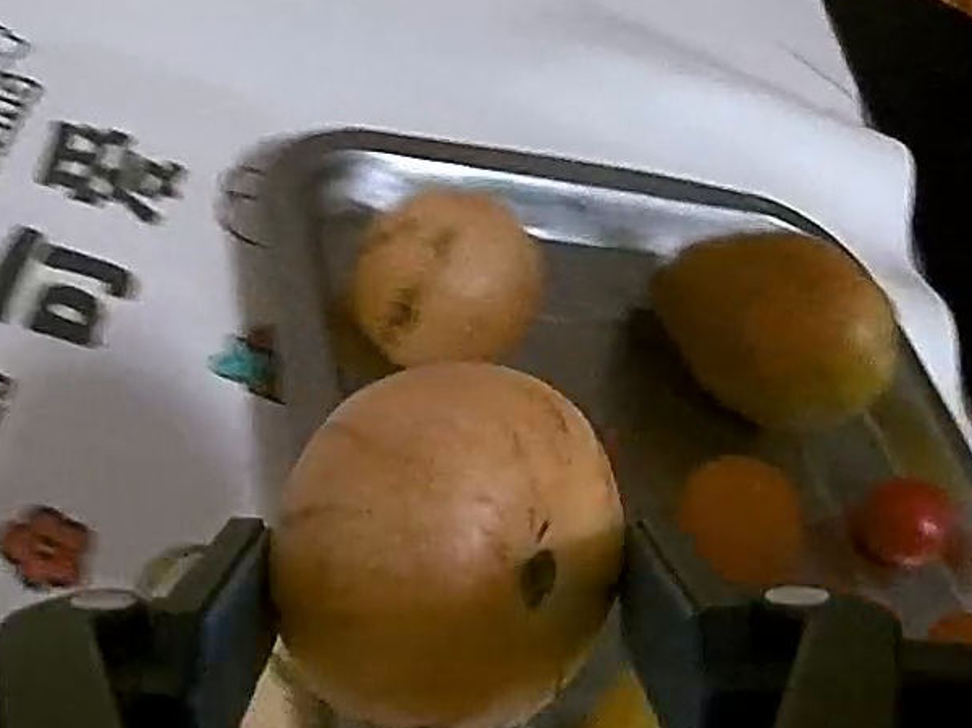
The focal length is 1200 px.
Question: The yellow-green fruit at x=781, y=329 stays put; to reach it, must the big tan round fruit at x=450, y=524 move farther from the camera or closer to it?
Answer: Farther.

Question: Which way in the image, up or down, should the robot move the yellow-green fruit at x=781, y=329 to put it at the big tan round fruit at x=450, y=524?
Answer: Down.

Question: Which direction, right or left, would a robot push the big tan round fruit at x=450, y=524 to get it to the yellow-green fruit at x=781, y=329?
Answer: Right.

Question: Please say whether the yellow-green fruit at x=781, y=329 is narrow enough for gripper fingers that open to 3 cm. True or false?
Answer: False.

